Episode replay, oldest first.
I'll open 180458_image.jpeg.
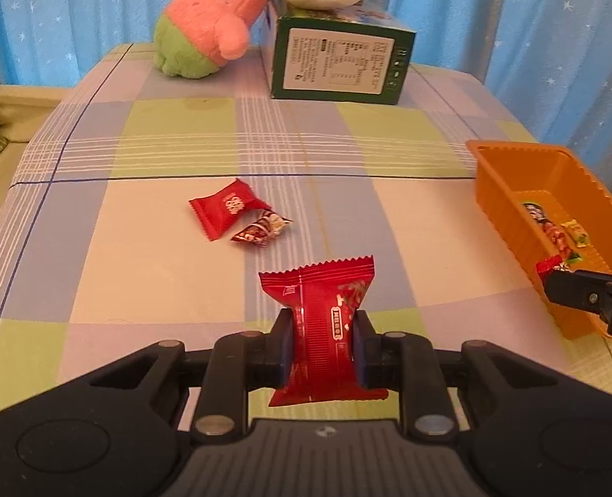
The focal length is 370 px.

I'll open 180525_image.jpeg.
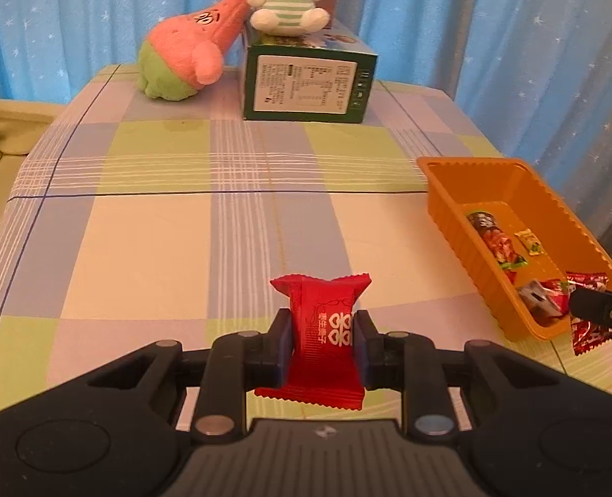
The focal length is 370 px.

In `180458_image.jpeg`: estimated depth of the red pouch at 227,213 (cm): 32.8
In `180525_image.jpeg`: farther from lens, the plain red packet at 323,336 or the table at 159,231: table
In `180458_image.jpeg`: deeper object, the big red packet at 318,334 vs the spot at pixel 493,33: spot at pixel 493,33
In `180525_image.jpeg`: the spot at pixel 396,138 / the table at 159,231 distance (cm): 40.5
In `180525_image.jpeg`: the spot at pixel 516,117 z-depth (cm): 83.9
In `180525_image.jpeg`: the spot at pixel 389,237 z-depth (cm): 43.3
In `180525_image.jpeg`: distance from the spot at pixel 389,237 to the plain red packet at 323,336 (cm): 30.9
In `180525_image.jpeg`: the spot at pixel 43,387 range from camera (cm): 24.7
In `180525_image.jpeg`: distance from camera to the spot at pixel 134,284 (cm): 33.6
